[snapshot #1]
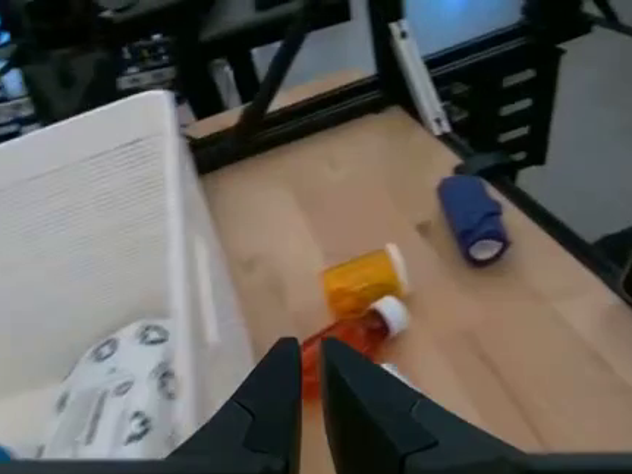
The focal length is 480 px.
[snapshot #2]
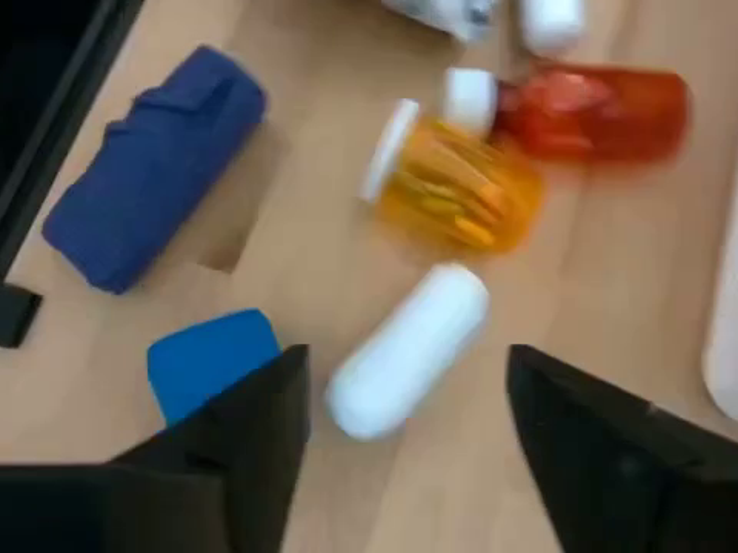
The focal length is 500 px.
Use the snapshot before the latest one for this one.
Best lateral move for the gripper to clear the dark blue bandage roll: left.
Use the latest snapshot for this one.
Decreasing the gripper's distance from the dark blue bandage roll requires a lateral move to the left.
